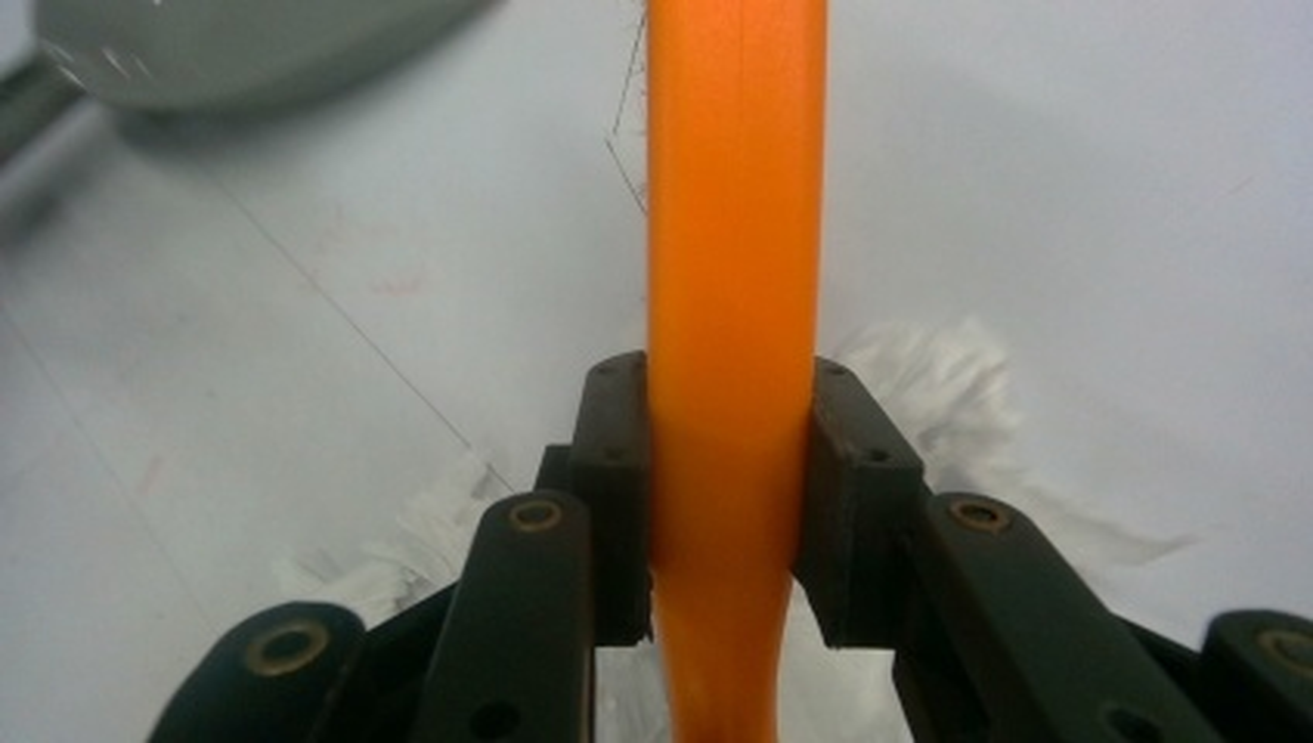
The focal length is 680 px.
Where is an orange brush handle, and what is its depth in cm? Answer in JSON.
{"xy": [735, 51], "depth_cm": 7.8}
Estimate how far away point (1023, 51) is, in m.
0.211
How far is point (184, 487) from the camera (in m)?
0.218
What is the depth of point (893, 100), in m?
0.215
